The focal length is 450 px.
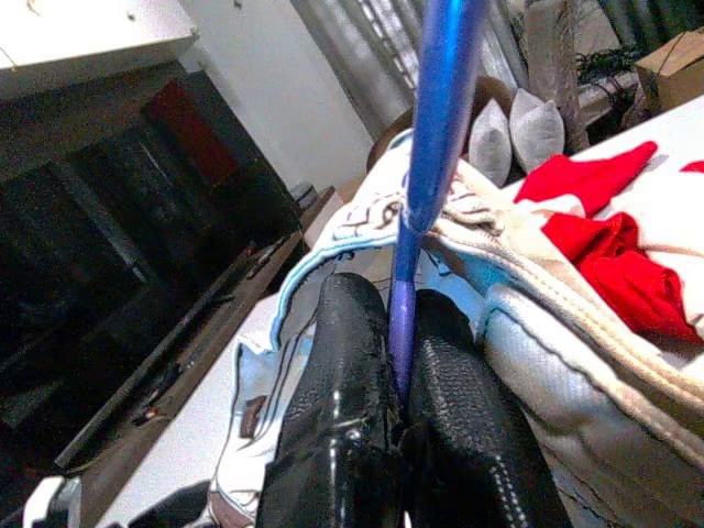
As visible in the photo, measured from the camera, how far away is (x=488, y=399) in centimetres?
6.1

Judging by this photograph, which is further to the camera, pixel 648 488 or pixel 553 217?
pixel 553 217

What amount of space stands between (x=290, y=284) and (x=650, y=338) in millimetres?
349

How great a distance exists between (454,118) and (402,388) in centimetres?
4.1

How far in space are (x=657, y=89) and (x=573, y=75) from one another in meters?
0.219

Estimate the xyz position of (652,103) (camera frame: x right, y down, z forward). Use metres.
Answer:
(0.855, -0.437, 1.247)

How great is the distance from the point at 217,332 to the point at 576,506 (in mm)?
1261

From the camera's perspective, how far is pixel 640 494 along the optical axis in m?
0.069

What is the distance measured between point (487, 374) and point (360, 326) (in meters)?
0.021

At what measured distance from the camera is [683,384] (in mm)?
62

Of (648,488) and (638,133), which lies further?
(638,133)

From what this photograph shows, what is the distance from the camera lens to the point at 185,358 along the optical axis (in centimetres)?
123.8

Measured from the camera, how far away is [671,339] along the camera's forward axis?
34.0 cm

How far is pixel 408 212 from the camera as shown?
0.231 ft

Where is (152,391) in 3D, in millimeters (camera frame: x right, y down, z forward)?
(-514, 344, 1172)

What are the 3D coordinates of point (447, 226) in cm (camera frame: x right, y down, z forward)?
(2.0, -0.7, 9.1)

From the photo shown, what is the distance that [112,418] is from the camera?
1127mm

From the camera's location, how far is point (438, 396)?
0.207 feet

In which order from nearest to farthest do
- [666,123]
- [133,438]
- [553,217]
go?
[553,217] < [666,123] < [133,438]

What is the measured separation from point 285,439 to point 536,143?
4.305 ft

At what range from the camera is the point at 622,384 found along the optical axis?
66 millimetres

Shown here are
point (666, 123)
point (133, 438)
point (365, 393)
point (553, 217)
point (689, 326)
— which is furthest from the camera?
point (133, 438)

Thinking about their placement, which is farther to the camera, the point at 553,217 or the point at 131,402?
the point at 131,402
